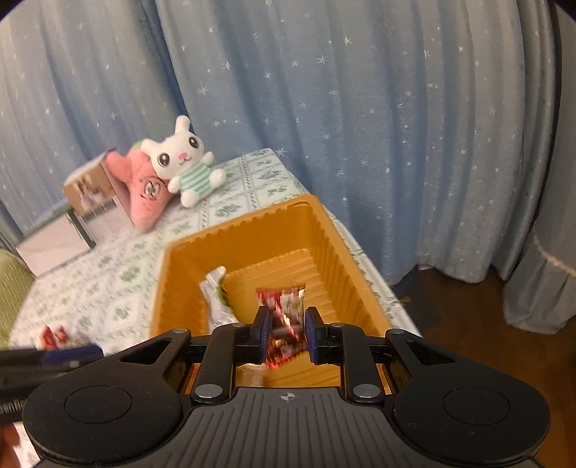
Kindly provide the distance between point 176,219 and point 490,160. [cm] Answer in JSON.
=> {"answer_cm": 95.6}
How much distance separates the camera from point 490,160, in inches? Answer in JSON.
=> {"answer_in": 26.8}
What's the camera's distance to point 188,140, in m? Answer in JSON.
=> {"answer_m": 0.504}
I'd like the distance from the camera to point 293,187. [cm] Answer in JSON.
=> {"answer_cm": 49.6}
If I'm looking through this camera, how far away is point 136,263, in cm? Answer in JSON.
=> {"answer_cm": 44.8}
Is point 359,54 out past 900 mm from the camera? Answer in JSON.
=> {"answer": false}
